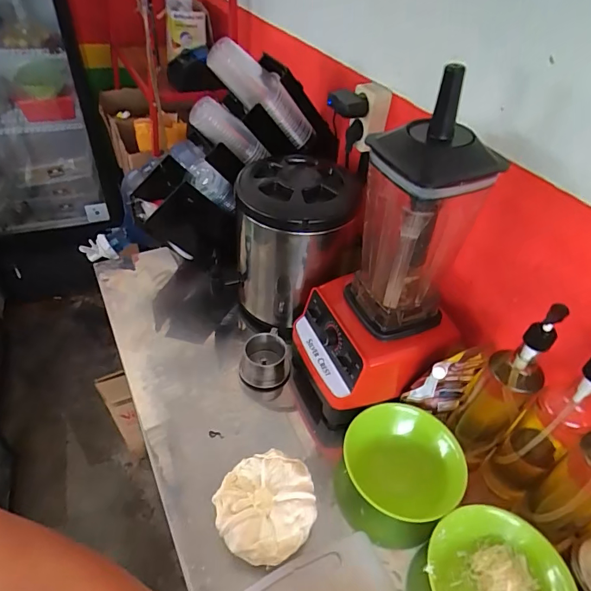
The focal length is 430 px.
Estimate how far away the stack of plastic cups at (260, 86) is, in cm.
81.4
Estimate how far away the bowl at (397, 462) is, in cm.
62.9
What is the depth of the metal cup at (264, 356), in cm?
76.2
